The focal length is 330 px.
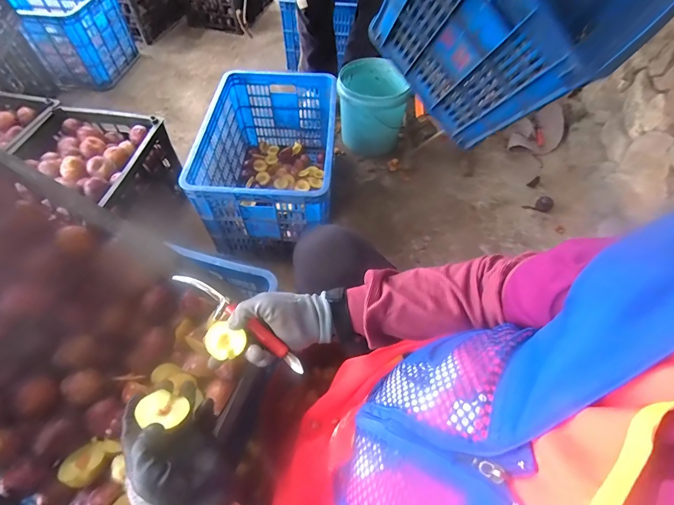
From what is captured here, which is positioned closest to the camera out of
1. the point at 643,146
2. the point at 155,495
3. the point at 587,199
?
the point at 155,495

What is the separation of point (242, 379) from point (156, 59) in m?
2.01

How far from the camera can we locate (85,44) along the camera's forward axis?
1.54m

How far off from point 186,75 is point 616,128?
188.9 cm

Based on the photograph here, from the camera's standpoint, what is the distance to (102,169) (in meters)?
0.89

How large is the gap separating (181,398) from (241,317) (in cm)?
11.0

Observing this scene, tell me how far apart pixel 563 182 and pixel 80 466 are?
4.854 feet

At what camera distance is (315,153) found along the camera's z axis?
1371 millimetres

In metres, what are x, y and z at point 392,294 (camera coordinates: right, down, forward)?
(0.065, 0.049, 0.390)

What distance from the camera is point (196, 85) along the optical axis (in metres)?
1.70

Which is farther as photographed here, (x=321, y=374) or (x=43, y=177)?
(x=321, y=374)

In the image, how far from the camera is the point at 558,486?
0.16 meters

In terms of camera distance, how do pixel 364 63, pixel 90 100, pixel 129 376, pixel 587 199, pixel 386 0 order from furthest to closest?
pixel 90 100 → pixel 364 63 → pixel 587 199 → pixel 386 0 → pixel 129 376

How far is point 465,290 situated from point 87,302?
0.54 metres

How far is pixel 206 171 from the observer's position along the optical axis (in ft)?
3.09

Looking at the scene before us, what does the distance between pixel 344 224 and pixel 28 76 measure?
151.3cm

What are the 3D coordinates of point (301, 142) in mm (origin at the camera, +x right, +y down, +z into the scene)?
(-142, -441, 1341)

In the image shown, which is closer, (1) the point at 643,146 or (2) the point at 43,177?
(2) the point at 43,177

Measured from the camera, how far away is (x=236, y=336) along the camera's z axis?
404mm

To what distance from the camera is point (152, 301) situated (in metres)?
0.55

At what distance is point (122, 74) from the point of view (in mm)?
1705

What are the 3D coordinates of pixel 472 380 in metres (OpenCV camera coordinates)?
(0.100, 0.095, 0.249)

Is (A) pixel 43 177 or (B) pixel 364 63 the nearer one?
(A) pixel 43 177
